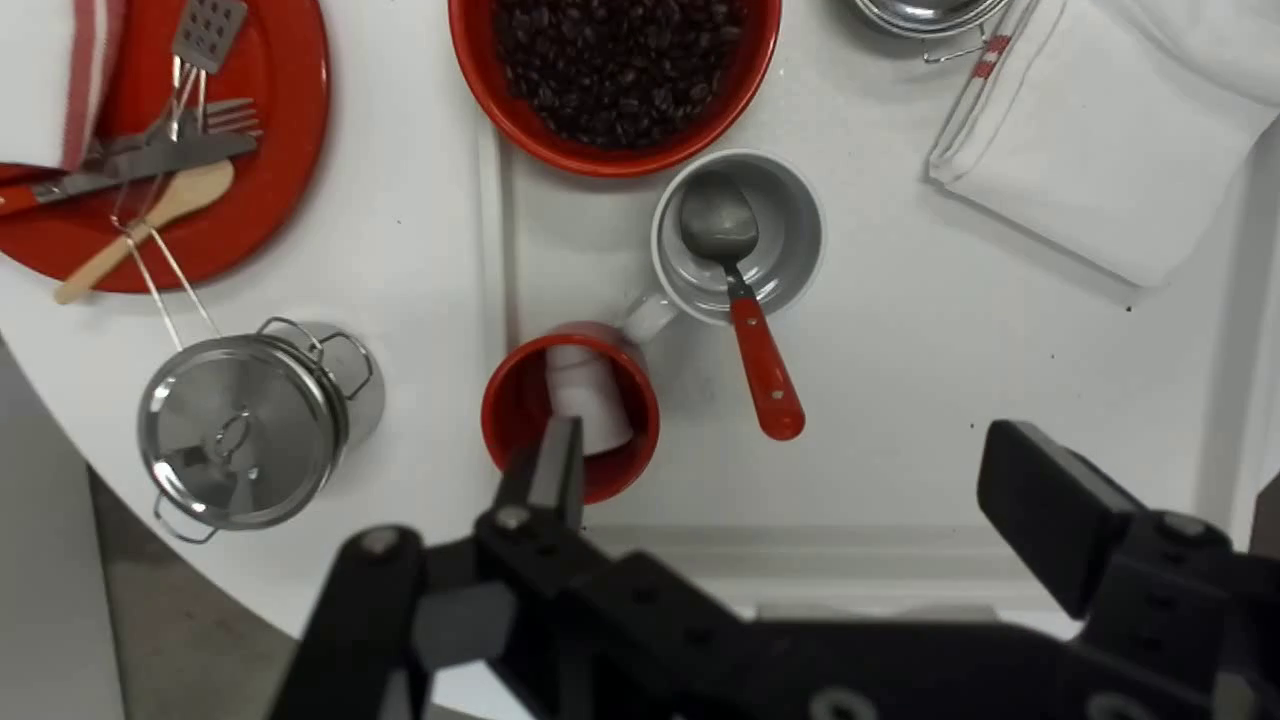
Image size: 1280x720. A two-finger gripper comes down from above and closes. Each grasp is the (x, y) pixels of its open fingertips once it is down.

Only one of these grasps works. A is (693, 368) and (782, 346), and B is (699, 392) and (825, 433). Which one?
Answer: B

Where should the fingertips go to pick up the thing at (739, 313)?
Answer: [[721, 385], [816, 370]]

